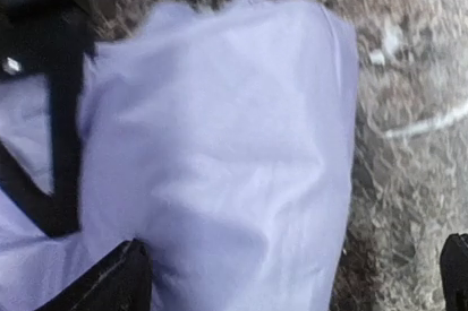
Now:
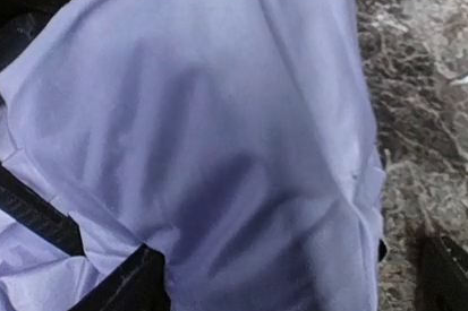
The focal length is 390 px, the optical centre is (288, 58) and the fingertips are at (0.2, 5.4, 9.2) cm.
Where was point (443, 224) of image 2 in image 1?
[355, 235]
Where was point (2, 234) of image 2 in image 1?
out of view
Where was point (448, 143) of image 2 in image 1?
[367, 176]
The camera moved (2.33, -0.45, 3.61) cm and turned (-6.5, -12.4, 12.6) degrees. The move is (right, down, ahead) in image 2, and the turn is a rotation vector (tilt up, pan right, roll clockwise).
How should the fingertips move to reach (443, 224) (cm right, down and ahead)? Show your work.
In image 1: (355, 235)
Lens distortion: large, but it has little effect on this depth
With the camera's turn undone = (355, 235) rotated by (6.5, 12.4, -12.6) degrees = (476, 166)
Parallax in y = 166 - 224 = -58 px
Pixels from centre = 166 - 58 = 108 px
Depth = (focal length × move down - pixels from centre × move ahead) / parallax = (390 × (-0.45) - 108 × 3.61) / (-58) = (-175.5 - 389.88) / (-58) = -565.38 / (-58) = 9.7 cm
Right of the camera ≈ 4.4 cm
Down from the camera ≈ 4.7 cm
From the fingertips = (right, down, depth) - fingertips = (4.4, 4.7, 9.7) - (0.2, 5.4, 9.2) = (4.2, -0.7, 0.5) cm
Between the fingers? maybe
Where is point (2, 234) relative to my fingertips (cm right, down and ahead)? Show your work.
In image 1: out of view, so can't triangulate
Estimated depth ≈ 10.5 cm
Right of the camera ≈ -10.4 cm
Down from the camera ≈ 6.4 cm
From the fingertips = (right, down, depth) - fingertips = (-10.4, 6.4, 10.5) - (0.2, 5.4, 9.2) = (-10.6, 1.0, 1.3) cm
Between the fingers? no
